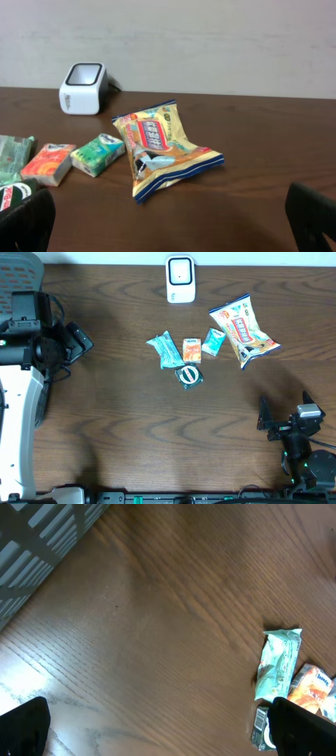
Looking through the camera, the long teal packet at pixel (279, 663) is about 0.344 m away.
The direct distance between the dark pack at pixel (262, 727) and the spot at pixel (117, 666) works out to 0.251 m.
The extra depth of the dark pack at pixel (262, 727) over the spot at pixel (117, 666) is 0.059 m.
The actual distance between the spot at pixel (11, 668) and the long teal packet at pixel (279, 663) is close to 0.369 m.
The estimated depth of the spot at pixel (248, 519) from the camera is 0.337 m.
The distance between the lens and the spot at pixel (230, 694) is 0.362 m.
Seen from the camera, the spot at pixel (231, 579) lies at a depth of 0.340 m.
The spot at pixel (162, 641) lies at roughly 0.322 m from the camera.
